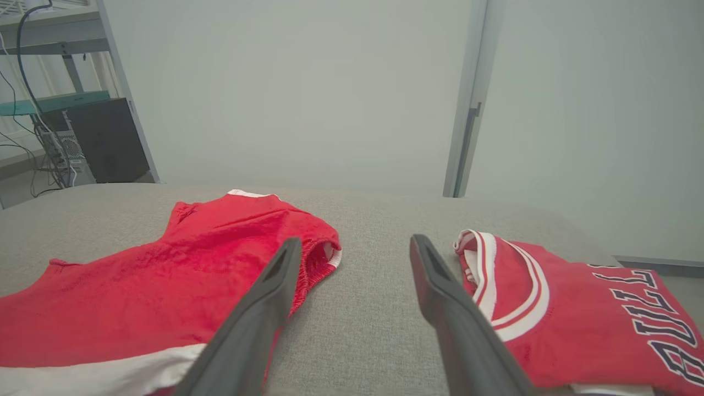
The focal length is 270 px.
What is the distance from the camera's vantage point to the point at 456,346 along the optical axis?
2.60 inches

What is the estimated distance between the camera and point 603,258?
0.303 meters

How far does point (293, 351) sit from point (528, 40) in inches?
31.83

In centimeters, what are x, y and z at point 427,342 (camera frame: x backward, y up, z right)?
(-22.6, -10.4, 6.4)

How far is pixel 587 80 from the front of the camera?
0.631 m

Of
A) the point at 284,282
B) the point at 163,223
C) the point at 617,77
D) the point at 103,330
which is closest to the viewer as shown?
the point at 284,282

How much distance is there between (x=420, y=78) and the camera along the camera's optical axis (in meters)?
0.693

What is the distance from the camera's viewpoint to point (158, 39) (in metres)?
0.662

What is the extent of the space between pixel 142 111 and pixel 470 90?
2.997 ft

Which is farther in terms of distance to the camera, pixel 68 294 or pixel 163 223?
pixel 163 223

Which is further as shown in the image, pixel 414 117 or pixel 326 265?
pixel 414 117

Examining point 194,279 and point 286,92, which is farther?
point 286,92

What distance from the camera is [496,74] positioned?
2.176ft

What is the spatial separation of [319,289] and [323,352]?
0.221 feet

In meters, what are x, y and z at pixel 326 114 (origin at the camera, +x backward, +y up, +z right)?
(-0.753, 0.292, -0.069)

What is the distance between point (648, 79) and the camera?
601mm

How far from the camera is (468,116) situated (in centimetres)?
72.3

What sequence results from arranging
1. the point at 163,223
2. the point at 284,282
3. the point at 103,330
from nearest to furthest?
the point at 284,282 < the point at 103,330 < the point at 163,223

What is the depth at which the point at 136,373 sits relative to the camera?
0.519 ft

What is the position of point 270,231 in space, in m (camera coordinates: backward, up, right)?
(-0.334, -0.015, -0.100)

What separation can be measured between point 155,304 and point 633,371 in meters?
0.386

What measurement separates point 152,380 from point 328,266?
0.170 metres

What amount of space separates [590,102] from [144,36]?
1129 mm
